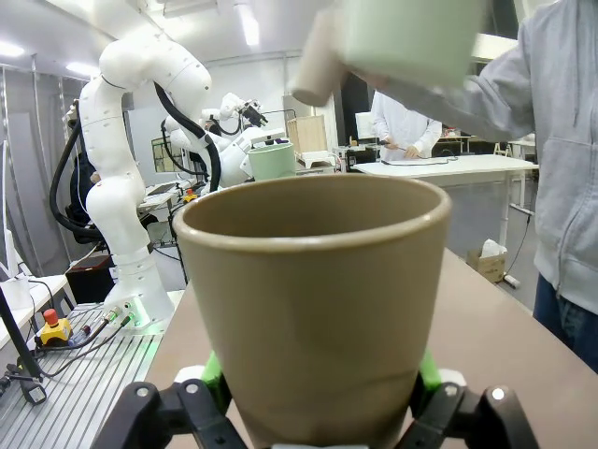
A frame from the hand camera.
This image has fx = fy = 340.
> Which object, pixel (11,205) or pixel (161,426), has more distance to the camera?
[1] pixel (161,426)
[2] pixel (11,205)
[2]
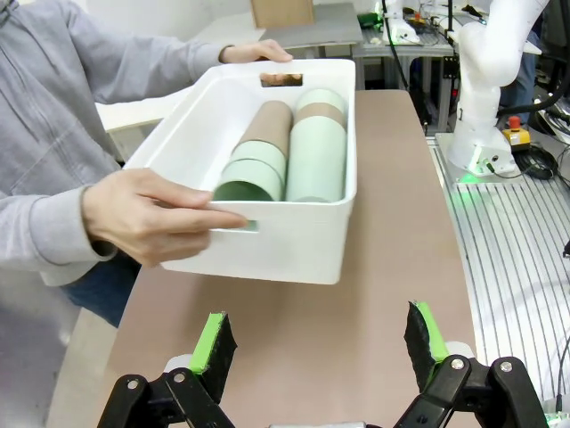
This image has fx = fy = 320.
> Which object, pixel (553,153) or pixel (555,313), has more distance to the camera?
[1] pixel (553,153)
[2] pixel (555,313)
[1]
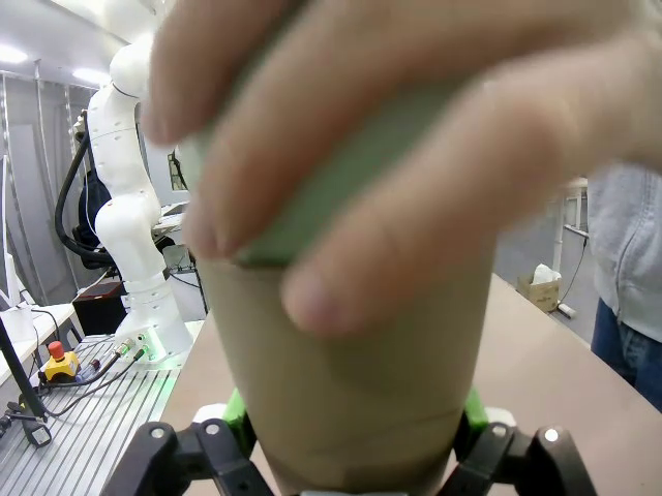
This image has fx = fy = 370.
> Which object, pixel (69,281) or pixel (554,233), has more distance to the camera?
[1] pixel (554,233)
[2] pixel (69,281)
[2]
